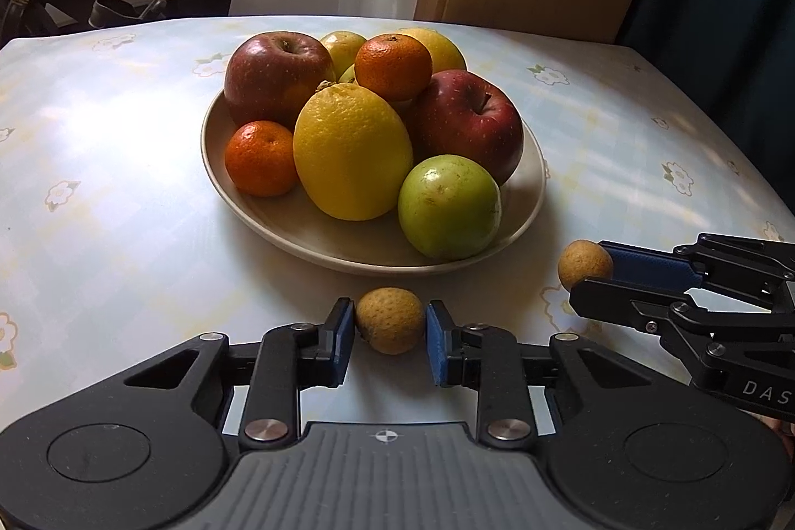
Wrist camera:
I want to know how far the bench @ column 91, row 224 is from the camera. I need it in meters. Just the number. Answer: 0.178
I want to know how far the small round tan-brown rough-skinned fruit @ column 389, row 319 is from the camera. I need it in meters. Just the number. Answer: 0.144
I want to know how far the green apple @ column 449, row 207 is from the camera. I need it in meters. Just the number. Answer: 0.159
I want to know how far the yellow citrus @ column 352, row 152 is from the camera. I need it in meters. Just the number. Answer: 0.167
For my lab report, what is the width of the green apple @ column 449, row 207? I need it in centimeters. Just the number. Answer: 4.4
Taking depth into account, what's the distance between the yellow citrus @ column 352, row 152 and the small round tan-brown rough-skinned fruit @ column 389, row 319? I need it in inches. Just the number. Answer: 2.7
